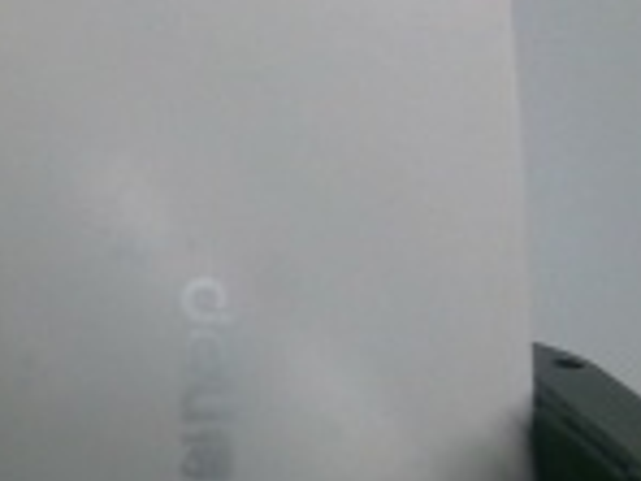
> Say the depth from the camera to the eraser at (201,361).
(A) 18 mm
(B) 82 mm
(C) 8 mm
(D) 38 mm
B
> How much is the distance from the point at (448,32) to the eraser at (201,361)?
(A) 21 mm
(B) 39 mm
B
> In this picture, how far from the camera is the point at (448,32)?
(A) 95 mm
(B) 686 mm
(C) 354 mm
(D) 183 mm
A
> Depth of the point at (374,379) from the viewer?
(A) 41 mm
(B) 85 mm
B
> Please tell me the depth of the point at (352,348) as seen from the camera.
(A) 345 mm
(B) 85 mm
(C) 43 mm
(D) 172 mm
B
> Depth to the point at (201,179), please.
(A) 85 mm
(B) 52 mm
A
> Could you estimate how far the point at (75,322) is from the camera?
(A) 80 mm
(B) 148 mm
A
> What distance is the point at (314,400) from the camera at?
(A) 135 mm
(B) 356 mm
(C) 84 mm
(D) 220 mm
C
